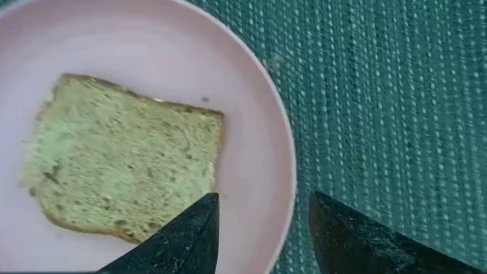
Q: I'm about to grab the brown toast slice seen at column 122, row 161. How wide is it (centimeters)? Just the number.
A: 11.2
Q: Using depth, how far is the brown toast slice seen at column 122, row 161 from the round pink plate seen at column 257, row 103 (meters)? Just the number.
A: 0.087
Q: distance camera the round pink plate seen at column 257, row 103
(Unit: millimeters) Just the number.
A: 182
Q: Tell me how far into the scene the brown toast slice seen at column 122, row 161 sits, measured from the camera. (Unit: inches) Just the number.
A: 7.3
